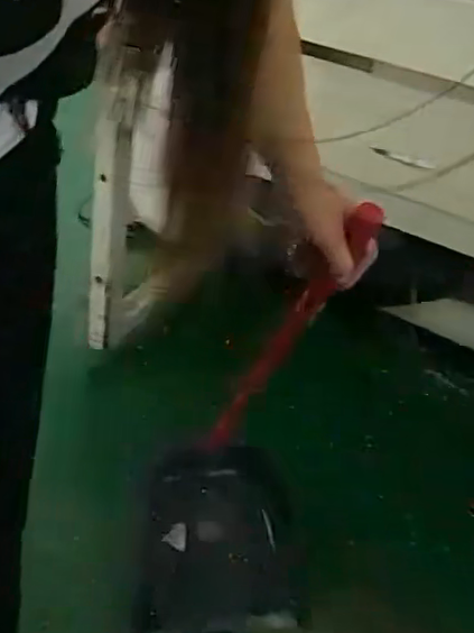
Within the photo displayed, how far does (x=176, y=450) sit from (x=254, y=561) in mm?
206

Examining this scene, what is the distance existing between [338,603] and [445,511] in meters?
0.238

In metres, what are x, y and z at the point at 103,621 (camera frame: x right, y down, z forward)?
(-0.191, 0.429, 1.001)

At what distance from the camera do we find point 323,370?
1.106m

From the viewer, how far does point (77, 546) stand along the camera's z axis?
41.01 inches

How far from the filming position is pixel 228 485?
3.610 feet

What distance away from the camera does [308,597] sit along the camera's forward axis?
1.025m

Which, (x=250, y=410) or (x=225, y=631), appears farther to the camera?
(x=250, y=410)

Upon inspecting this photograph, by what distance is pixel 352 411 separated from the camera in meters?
1.084

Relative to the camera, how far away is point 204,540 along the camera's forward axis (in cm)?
108.1

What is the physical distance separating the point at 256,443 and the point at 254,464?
1.23 inches

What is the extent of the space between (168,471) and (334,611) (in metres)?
0.317

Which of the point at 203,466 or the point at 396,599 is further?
the point at 203,466

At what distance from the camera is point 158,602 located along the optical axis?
1.030 m

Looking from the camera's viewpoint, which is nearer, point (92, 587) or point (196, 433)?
point (92, 587)

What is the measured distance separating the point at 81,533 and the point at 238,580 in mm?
246

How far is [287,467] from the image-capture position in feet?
3.679

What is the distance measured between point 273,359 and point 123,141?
45.7 cm

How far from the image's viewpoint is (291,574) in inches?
40.98

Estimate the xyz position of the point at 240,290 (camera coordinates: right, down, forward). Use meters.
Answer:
(0.006, -0.047, 1.162)

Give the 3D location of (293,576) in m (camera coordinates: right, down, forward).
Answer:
(0.082, 0.380, 1.039)
